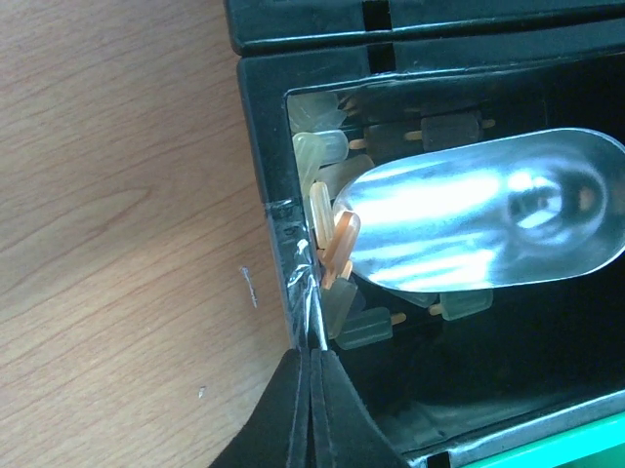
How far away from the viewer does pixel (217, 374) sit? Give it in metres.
0.171 m
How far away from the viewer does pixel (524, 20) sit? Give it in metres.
0.097 m
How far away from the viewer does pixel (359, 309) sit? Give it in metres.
0.175 m
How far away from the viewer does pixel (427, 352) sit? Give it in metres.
0.170 m
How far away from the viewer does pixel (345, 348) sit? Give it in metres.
0.174 m
